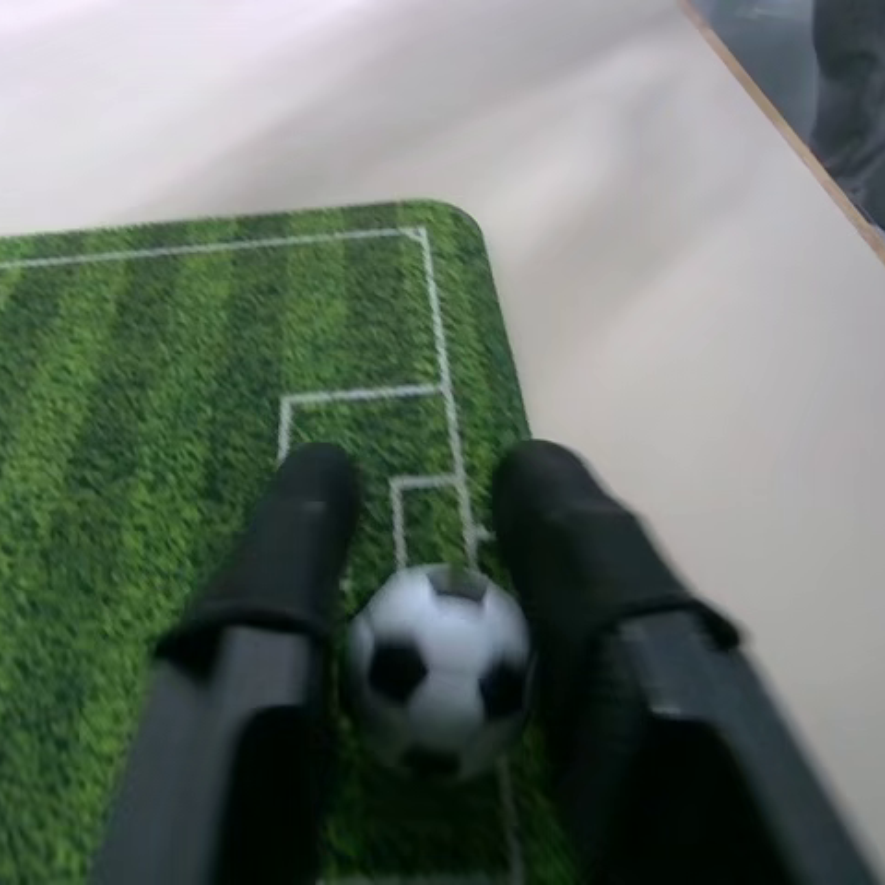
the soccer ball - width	0.02 metres
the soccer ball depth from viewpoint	0.08 metres
